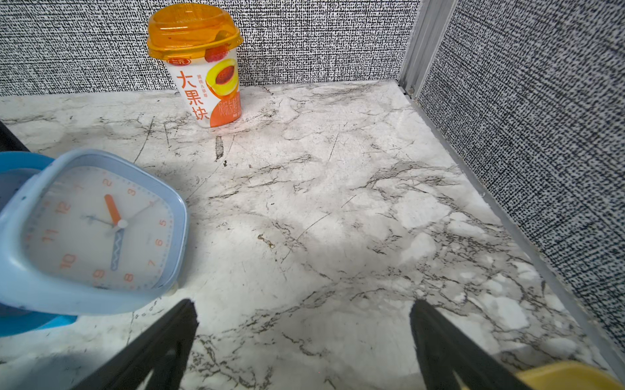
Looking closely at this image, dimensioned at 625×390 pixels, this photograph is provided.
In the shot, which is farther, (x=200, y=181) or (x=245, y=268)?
(x=200, y=181)

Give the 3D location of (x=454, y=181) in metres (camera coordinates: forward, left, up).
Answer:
(0.258, -0.161, 0.015)

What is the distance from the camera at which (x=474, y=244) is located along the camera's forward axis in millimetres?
210

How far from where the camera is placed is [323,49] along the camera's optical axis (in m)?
0.352

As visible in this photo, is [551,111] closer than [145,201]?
No

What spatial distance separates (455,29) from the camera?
0.349 meters

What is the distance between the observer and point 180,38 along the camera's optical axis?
0.214m

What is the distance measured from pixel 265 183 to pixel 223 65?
0.448 ft

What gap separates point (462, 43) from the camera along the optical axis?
1.121 feet

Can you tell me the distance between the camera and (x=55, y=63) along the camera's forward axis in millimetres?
306

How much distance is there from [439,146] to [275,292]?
0.873ft

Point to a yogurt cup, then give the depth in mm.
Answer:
(201,65), 234 mm

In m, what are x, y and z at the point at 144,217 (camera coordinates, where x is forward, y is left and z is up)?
(0.157, 0.121, -0.015)

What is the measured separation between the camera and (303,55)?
35.4 cm

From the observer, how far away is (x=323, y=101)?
0.350 meters

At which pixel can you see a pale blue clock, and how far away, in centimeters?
[94,229], 12.5 centimeters

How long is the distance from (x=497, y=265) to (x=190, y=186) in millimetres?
303

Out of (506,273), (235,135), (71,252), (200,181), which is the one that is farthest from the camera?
(235,135)

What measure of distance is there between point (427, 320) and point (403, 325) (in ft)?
0.310
